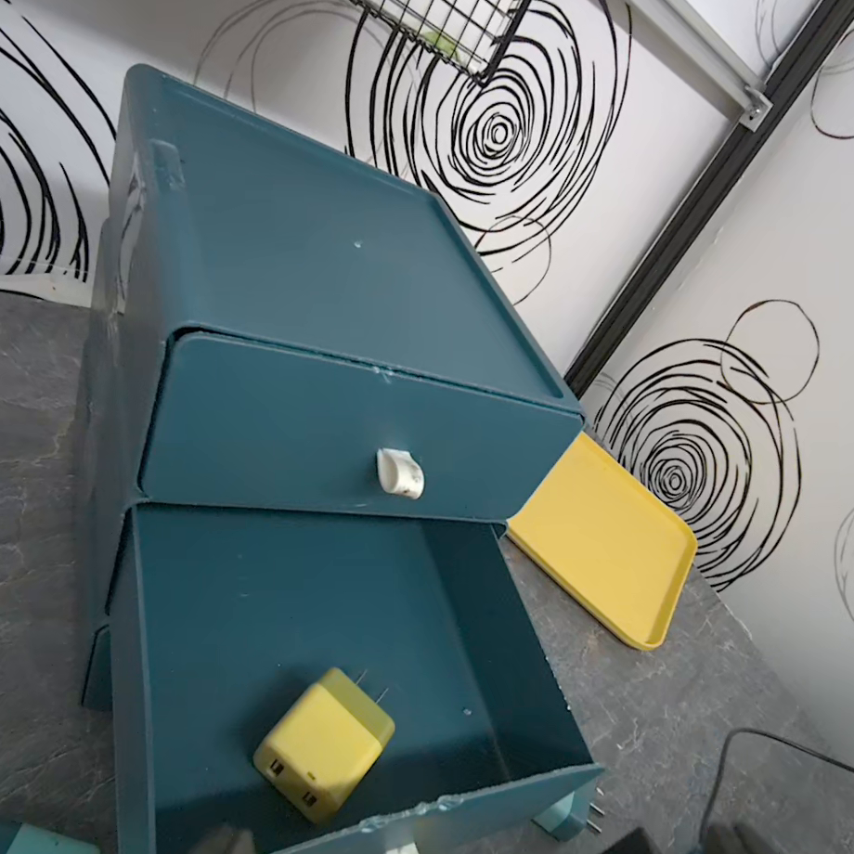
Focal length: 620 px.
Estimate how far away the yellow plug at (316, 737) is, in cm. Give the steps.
Actual size ~ 4.0 cm
Endpoints: (287, 712), (362, 777)
Size in pixels = sqrt((362 - 287)**2 + (777 - 712)**2) = 99 px
Depth = focal length * actual size / size in pixels = 620 * 4.0 / 99 = 25.1 cm
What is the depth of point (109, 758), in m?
0.308
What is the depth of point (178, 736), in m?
0.257
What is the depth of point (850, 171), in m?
0.691
